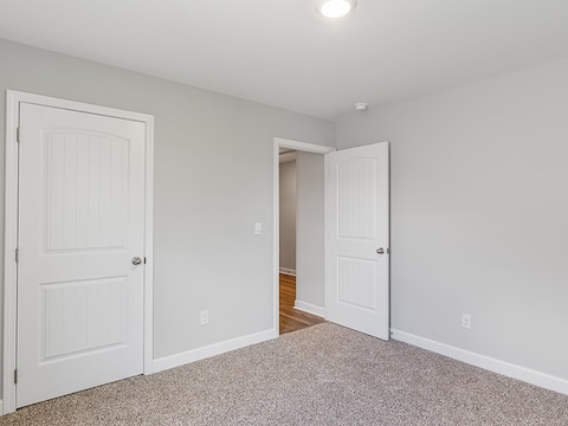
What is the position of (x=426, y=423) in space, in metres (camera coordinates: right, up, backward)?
(0.85, -1.26, -2.11)

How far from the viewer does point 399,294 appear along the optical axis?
11.4 feet

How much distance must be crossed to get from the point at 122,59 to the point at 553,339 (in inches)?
144

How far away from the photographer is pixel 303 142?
3.83 metres

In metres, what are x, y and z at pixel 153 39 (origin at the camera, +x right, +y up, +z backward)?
(-0.82, 1.09, -2.24)

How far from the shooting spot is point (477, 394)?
2.44 metres

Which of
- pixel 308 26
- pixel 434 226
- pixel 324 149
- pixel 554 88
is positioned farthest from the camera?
pixel 324 149

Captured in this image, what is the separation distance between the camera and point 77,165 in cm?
246

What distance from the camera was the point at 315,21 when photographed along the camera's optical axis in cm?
201

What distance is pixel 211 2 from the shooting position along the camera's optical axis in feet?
6.04

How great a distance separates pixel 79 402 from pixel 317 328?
226 cm

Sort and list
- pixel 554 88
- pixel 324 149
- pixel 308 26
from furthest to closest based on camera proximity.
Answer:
pixel 324 149 → pixel 554 88 → pixel 308 26

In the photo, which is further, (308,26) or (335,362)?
(335,362)

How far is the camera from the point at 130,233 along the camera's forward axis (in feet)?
8.81

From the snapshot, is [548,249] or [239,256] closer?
[548,249]

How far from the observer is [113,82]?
2637 mm

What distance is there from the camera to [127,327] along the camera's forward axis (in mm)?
2688

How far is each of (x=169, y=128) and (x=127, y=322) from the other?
1.55 meters

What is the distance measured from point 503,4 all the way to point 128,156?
2.55 metres

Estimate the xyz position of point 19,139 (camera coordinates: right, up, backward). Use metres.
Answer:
(-1.68, 0.47, -2.27)

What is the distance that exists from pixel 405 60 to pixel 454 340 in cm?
233

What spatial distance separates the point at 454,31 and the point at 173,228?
241 centimetres
